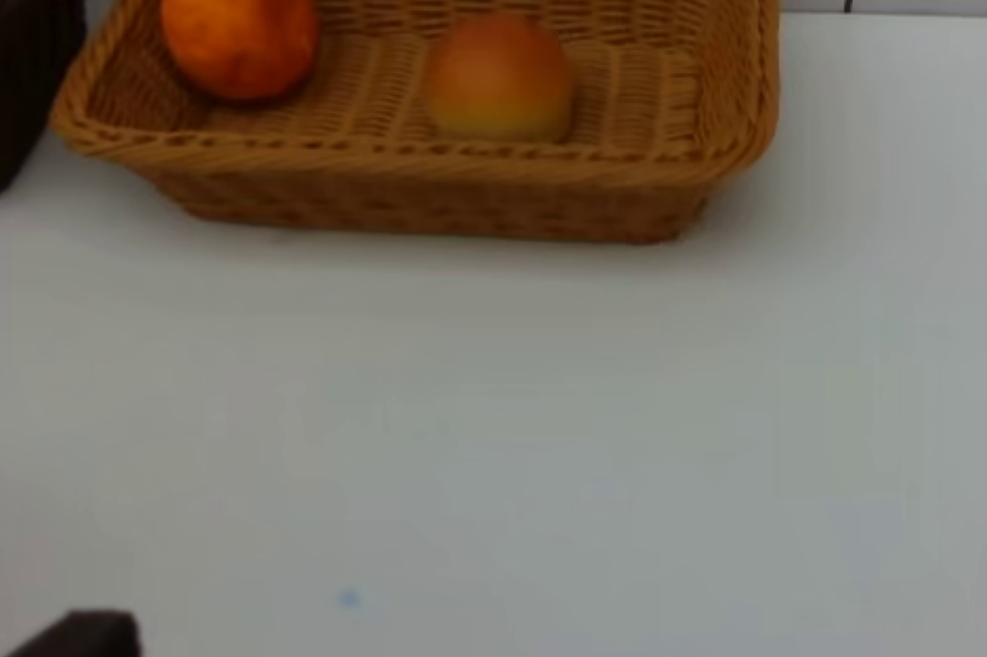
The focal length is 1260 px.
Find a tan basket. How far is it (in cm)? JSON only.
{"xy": [719, 40], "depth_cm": 59.3}
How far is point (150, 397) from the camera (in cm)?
49.6
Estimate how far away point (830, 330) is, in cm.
50.7
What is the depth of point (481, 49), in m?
0.548
